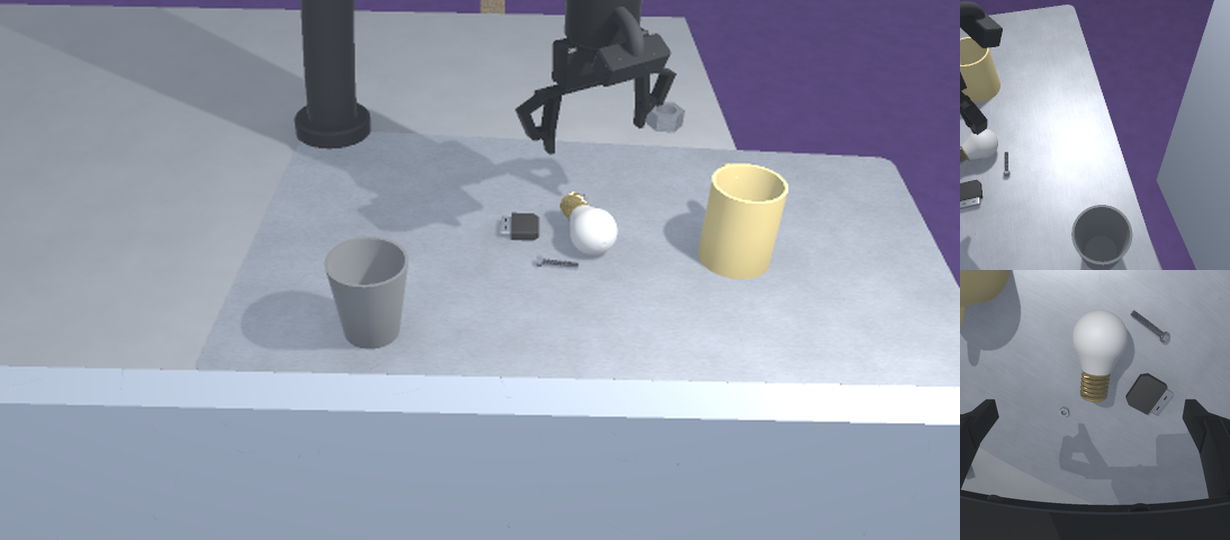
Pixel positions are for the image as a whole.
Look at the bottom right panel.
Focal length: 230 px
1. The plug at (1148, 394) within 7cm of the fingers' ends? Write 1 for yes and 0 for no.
0
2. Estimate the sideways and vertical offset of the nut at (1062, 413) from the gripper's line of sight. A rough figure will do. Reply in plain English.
You point straight at the nut at (1062, 413) after moving 4cm to the left and 7cm down.
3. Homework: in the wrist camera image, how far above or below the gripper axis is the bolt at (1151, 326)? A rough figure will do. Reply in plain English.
In the gripper frame, the vertical correction needed to align with the bolt at (1151, 326) is 2cm up.
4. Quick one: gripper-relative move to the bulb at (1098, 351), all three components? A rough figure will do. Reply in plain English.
From the current fingertip position, the bulb at (1098, 351) is reached by moving 0cm to the right, 1cm up and 8cm forward.
